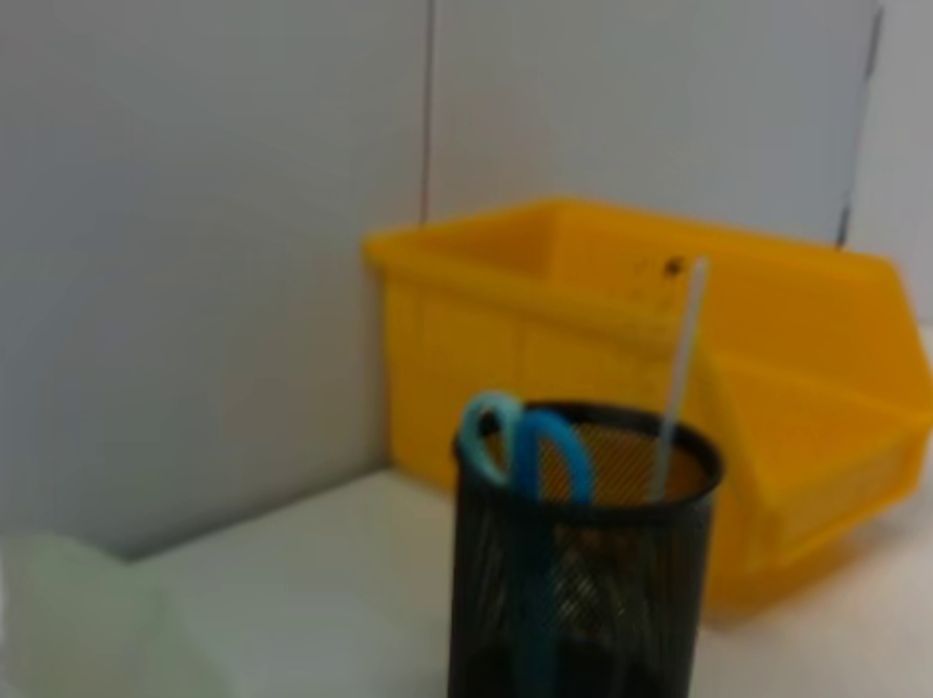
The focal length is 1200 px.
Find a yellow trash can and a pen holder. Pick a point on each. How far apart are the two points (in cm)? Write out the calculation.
Yellow trash can: pixel (823, 395), depth ≈ 53.5 cm
Pen holder: pixel (580, 594), depth ≈ 36.5 cm
Offset across the image ≈ 15.8 cm
Depth offset = 53.5 − 36.5 = 17.0 cm
Straight-line distance = √(offset across the image² + depth offset²) = √(15.8² + 17.0²) = 23.2 cm
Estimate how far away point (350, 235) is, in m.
0.557
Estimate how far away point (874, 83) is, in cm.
80.3
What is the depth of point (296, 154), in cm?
52.4
